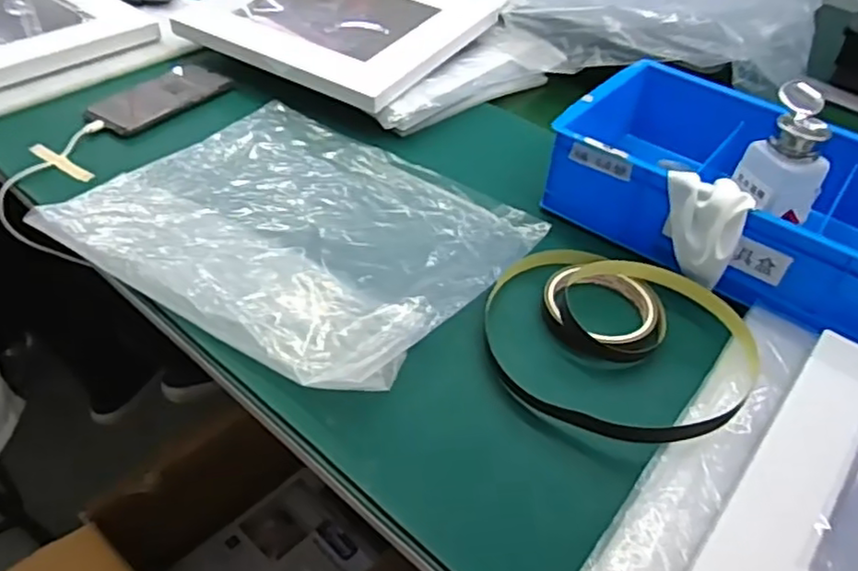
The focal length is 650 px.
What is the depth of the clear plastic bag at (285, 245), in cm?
56.8
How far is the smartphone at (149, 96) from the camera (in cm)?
70.5
